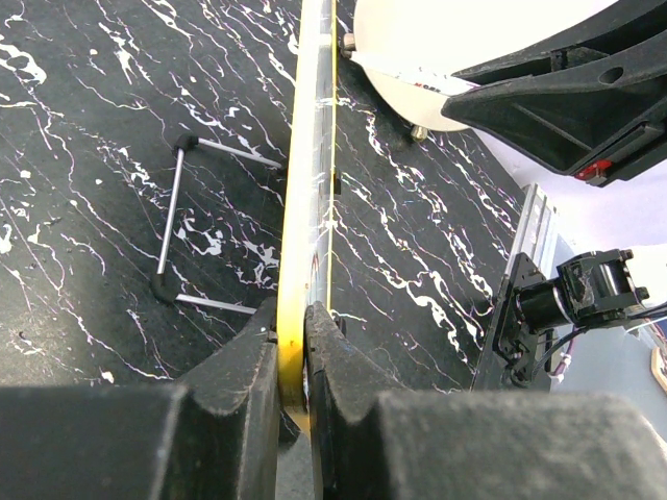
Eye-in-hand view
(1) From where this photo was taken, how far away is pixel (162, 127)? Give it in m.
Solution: approx. 0.383 m
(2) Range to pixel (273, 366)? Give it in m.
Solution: approx. 0.097 m
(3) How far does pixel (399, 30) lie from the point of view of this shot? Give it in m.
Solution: approx. 0.540 m
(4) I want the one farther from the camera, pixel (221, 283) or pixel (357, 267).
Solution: pixel (357, 267)
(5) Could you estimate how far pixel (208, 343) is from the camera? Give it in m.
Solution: approx. 0.339 m
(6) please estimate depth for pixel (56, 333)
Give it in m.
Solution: approx. 0.275 m
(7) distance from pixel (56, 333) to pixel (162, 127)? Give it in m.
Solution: approx. 0.196 m
